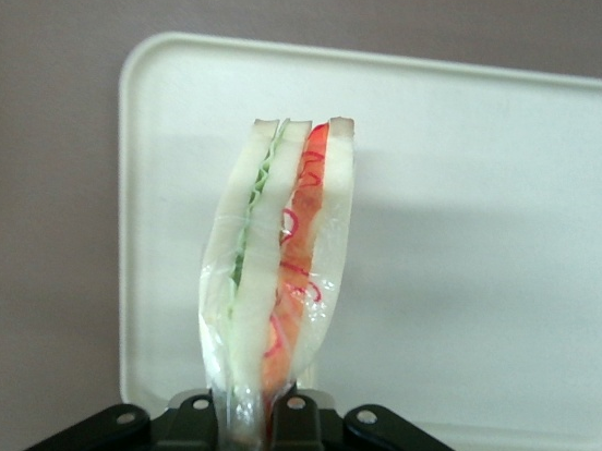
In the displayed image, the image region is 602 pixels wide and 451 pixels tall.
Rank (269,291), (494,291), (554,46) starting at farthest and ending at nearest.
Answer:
(494,291) > (554,46) > (269,291)

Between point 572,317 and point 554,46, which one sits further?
point 572,317

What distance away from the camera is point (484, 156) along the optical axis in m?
0.272

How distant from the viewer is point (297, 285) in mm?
130

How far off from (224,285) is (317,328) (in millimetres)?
31

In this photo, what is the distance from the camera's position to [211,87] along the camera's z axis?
0.847 ft

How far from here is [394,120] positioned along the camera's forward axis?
10.46 inches

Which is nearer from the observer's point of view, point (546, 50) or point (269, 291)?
point (269, 291)

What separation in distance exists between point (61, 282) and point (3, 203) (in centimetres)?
6.3

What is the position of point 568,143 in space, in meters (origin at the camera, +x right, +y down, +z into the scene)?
(0.170, -0.052, 0.272)

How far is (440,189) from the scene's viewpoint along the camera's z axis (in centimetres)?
27.7

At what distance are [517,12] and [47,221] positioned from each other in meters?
0.321

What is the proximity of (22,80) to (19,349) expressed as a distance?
0.185 m

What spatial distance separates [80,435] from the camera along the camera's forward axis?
3.96 inches

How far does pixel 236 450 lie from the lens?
0.377ft

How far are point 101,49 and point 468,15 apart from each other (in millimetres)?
219

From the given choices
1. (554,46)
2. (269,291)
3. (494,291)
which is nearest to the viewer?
(269,291)

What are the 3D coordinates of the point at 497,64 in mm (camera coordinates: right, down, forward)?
(119, -98, 260)

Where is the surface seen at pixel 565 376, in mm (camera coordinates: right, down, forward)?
(194, 111, 310)

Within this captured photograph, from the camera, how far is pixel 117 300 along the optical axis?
289 millimetres

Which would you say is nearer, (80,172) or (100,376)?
(80,172)

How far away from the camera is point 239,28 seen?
0.827 feet

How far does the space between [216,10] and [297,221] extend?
174 millimetres
